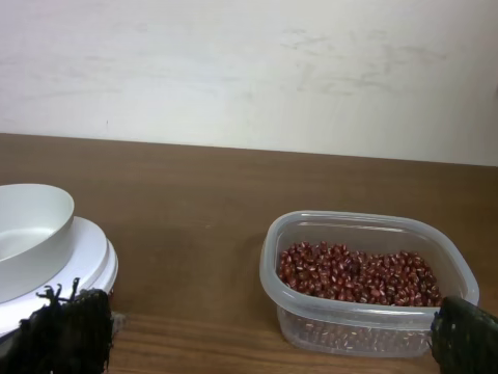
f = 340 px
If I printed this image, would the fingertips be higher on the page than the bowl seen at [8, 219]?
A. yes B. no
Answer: B
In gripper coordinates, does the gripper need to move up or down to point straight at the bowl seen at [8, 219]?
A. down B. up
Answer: A
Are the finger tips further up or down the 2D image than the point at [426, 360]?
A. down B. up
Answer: B
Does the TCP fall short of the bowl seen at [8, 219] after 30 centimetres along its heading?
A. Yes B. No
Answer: B
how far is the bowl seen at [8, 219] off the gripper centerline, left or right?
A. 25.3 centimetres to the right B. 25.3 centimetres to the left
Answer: B
